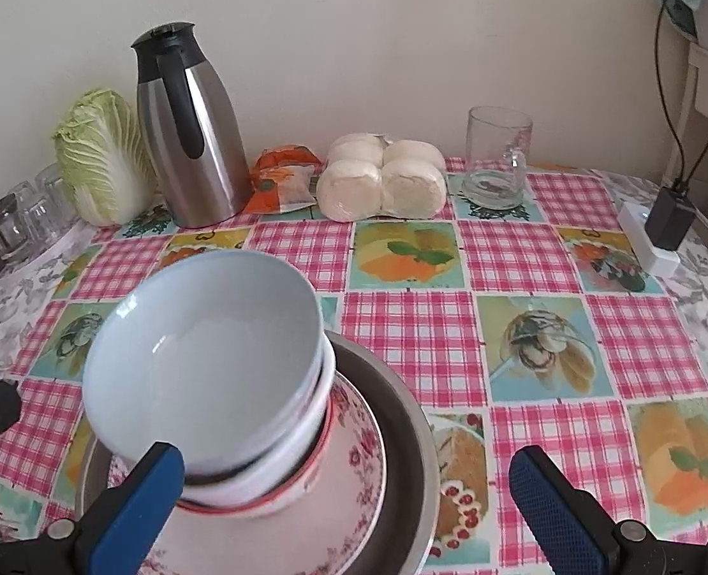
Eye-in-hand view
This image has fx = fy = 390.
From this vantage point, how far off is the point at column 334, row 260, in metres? Its depth is about 0.411 metres.
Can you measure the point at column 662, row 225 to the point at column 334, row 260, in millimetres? That's roughly 381 millimetres.
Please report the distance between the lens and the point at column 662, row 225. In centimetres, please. It's 34.2 centimetres away.
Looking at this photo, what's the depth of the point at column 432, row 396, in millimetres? It's roughly 290 millimetres from the lens.
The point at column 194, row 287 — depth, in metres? Roughly 0.188 metres from the viewpoint.
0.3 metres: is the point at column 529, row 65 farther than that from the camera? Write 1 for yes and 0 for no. 1
